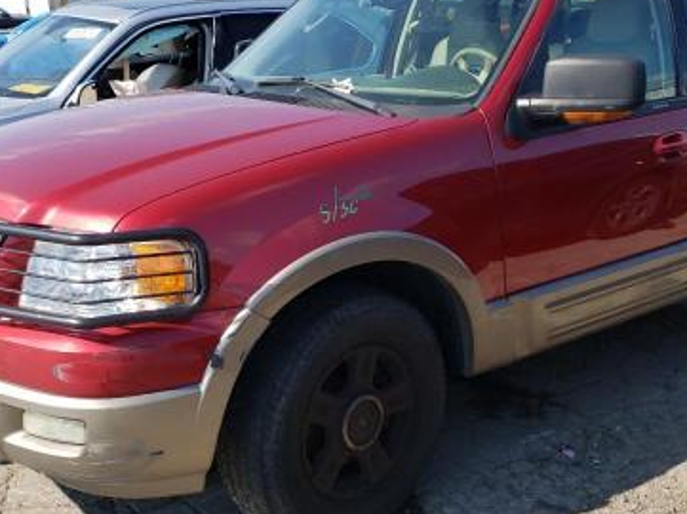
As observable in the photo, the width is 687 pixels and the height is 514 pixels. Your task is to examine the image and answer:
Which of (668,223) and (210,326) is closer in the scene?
(210,326)

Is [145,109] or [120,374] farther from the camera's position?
[145,109]

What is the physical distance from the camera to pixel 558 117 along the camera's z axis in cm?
345

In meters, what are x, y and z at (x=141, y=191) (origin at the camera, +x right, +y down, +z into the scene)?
(-0.57, -0.18, 2.82)

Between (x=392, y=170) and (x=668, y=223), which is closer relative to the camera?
(x=392, y=170)

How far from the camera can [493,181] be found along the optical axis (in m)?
3.37

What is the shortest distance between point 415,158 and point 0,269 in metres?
1.30

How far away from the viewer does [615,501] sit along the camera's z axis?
3.52 metres

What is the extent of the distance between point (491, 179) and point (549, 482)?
45.8 inches

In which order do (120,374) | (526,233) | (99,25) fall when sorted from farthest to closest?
(99,25)
(526,233)
(120,374)

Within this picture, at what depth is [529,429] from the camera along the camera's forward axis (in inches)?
162

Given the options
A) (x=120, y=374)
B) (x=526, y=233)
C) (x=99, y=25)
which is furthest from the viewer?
(x=99, y=25)

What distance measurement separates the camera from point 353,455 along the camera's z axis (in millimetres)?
3209

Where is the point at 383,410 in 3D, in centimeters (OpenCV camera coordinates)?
(13, 50, 324)

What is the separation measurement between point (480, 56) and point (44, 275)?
1.77m

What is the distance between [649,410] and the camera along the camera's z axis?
4.27 meters

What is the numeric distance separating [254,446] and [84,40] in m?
4.29

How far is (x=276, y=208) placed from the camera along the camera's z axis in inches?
113

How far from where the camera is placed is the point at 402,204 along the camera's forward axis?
123 inches

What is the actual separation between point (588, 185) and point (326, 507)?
151 centimetres

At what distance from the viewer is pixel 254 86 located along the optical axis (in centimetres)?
398

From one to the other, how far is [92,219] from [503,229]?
142 cm

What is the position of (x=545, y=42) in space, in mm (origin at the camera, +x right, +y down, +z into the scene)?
(736, -781, 3608)
